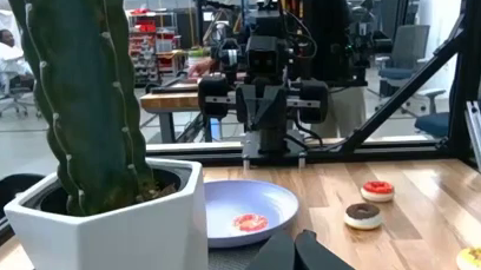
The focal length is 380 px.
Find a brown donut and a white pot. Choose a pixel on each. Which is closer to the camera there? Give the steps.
Brown donut: at (362, 211), depth ≈ 50.3 cm
White pot: at (119, 259), depth ≈ 25.0 cm
Compare the depths: 25.0 < 50.3
Closer: white pot
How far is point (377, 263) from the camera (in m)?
0.409
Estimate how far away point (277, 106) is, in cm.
54.5
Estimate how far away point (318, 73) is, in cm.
159.6
